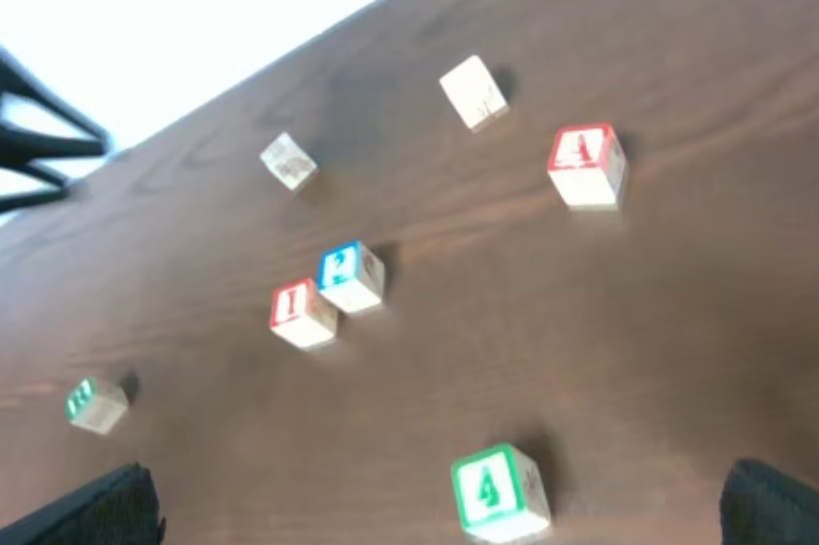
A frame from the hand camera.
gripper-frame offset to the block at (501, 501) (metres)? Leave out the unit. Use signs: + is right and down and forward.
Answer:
[0.028, 0.102, 0.108]
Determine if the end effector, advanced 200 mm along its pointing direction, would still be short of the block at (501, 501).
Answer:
no
